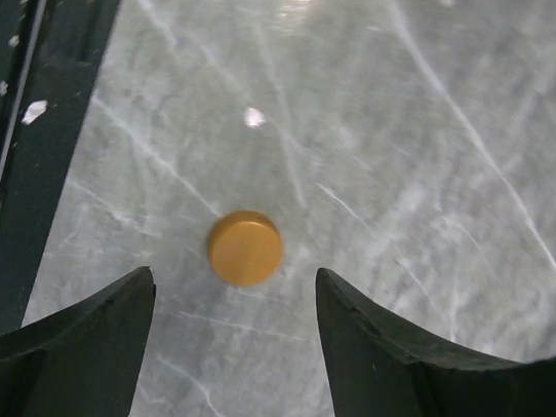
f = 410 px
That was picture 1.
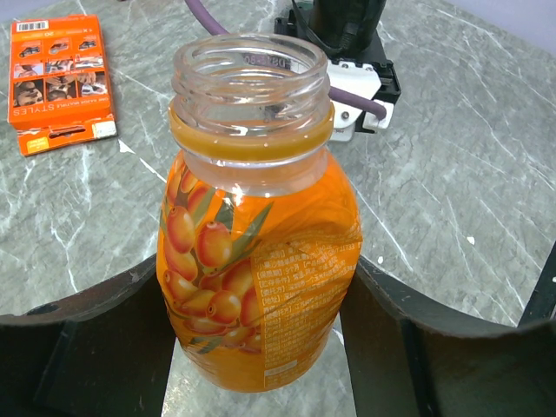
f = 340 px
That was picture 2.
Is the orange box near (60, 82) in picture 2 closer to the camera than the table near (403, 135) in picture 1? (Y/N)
N
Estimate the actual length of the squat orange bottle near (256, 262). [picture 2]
approx. 11.7 cm
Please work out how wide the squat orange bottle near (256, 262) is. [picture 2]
approx. 5.6 cm
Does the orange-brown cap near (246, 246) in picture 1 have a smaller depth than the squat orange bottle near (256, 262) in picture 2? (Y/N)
N
